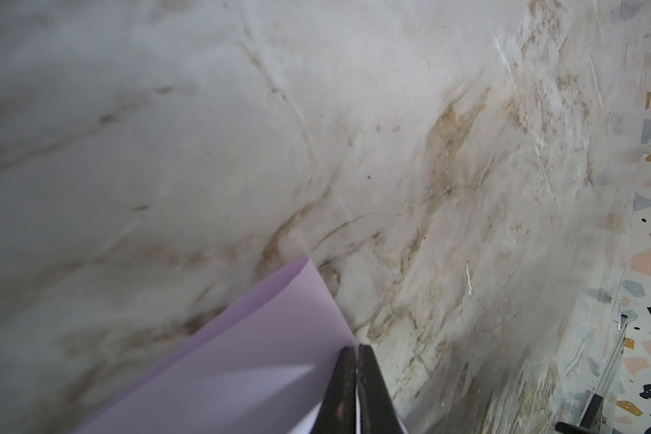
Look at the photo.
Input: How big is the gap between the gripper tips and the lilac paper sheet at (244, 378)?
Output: 37 millimetres.
